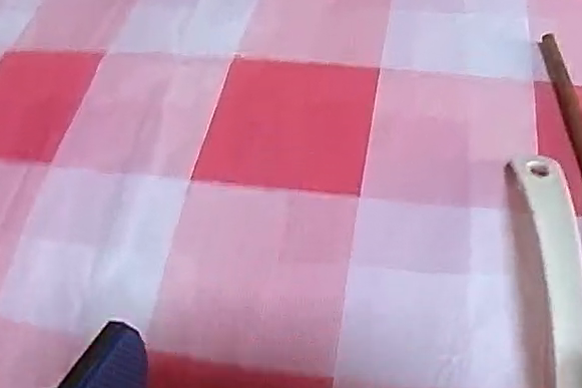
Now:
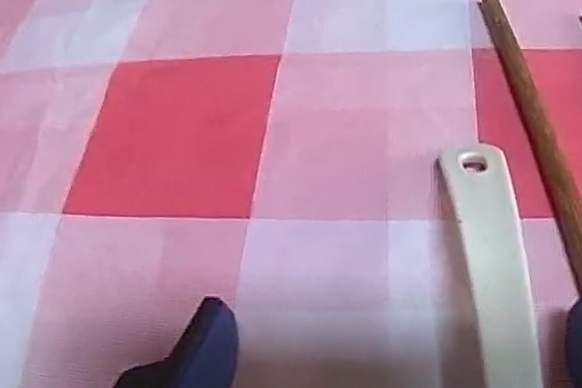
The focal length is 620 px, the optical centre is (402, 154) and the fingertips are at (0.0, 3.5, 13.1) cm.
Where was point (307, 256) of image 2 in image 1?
[405, 229]
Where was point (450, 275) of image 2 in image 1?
[516, 252]
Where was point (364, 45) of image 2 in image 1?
[447, 68]
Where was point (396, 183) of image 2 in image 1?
[475, 180]
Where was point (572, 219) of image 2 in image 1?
out of view
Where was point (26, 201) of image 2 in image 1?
[153, 165]
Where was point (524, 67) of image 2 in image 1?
[575, 100]
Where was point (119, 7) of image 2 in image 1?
[229, 7]
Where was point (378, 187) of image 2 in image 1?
[461, 181]
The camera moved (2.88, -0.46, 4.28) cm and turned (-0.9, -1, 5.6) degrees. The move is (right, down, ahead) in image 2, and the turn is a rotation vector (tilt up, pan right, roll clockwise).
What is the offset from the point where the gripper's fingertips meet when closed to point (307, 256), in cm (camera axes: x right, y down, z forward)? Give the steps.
In image 1: (405, 229)
Lens distortion: small
Corrected for the turn = (405, 229) rotated by (0.9, 1, -5.6) degrees = (423, 218)
Disparity in x = 423 − 307 = 116 px
Pixels from centre = 423 − 402 = 21 px
Depth = (focal length × move right − pixels from centre × move ahead) ÷ disparity = (620 × 2.88 − 21 × 4.28) ÷ 116 = (1785.6 − 89.88) ÷ 116 = 1695.72 ÷ 116 = 14.6 cm
Right of the camera = (x − centre x) × depth ÷ focal length = (307 − 402) × 14.6 ÷ 620 = -2.2 cm
Down from the camera = (y − centre y) × depth ÷ focal length = (256 − 154) × 14.6 ÷ 620 = 2.4 cm
From the fingertips = (right, down, depth) − fingertips = (-2.2, 2.4, 14.6) − (0.0, 3.5, 13.1) = (-2.2, -1.1, 1.5) cm
Between the fingers? no
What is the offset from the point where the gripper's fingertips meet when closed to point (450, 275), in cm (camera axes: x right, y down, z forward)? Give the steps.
In image 1: (516, 252)
Lens distortion: small
Corrected for the turn = (516, 252) rotated by (0.9, 1, -5.6) degrees = (536, 230)
Disparity in x = 536 − 450 = 86 px
Pixels from centre = 536 − 402 = 134 px
Depth = (focal length × move right − pixels from centre × move ahead) ÷ disparity = (620 × 2.88 − 134 × 4.28) ÷ 86 = (1785.6 − 573.52) ÷ 86 = 1212.08 ÷ 86 = 14.1 cm
Right of the camera = (x − centre x) × depth ÷ focal length = (450 − 402) × 14.1 ÷ 620 = 1.1 cm
Down from the camera = (y − centre y) × depth ÷ focal length = (275 − 154) × 14.1 ÷ 620 = 2.8 cm
From the fingertips = (right, down, depth) − fingertips = (1.1, 2.8, 14.1) − (0.0, 3.5, 13.1) = (1.1, -0.7, 1.0) cm
Between the fingers? maybe
